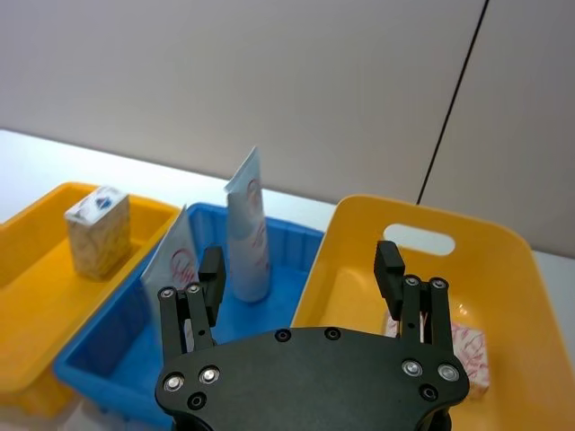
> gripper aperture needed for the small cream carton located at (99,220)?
0.069 metres
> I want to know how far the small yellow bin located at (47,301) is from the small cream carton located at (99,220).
0.122 metres
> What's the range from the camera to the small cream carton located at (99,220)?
0.356 metres
